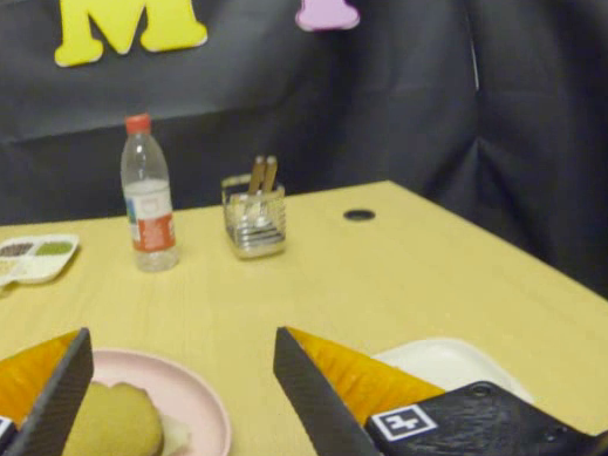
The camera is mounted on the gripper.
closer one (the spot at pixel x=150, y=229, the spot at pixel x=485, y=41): The spot at pixel x=150, y=229.
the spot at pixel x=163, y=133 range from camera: 77.4 cm.
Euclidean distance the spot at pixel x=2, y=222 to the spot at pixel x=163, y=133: 48.4 cm.
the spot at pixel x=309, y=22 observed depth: 77.1 cm.
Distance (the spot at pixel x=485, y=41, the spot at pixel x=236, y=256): 90.2 cm.
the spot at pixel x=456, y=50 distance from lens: 87.0 cm.
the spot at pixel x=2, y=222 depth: 70.2 cm.
